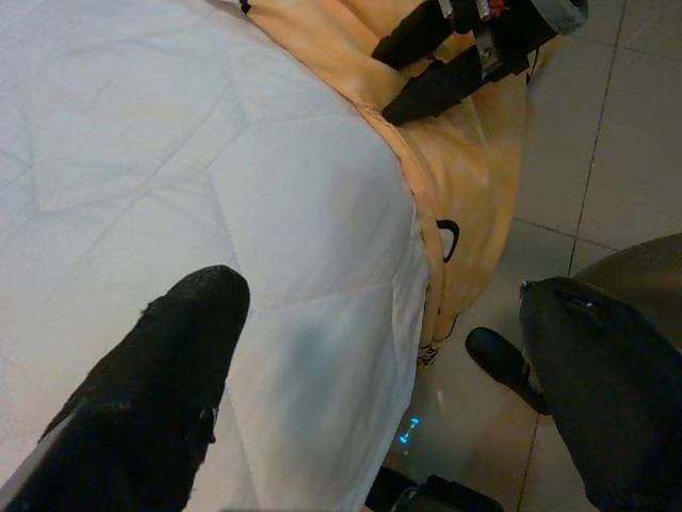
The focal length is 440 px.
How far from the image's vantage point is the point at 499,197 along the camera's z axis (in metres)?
0.339

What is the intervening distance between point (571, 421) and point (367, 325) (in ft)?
0.555

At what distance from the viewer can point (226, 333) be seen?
0.086 m

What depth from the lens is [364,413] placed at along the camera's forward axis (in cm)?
24.2

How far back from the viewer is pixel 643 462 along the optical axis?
0.063 metres

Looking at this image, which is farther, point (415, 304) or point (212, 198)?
point (415, 304)

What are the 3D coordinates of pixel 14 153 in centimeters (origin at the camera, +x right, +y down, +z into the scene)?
(-19.3, -6.2, 24.8)

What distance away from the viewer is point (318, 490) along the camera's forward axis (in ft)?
0.728

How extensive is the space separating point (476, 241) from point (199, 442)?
29.1cm

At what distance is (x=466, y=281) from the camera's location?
0.355 metres

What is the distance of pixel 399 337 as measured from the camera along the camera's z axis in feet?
0.878

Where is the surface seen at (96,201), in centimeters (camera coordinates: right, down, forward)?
(-13.7, -3.2, 23.5)

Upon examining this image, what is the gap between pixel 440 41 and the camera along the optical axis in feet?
0.881

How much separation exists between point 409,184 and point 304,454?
16.6 centimetres

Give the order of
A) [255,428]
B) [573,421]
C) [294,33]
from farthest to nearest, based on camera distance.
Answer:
[294,33] → [255,428] → [573,421]

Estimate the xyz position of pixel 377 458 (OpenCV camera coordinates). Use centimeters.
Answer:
(1.9, 11.8, 25.7)

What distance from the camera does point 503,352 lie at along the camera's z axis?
763 millimetres

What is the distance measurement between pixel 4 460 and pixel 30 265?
0.304 ft

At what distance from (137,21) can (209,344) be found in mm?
287

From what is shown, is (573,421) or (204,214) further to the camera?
(204,214)

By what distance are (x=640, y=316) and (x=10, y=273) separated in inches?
10.60

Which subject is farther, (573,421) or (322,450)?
(322,450)

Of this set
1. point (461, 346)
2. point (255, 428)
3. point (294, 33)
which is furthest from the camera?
point (461, 346)
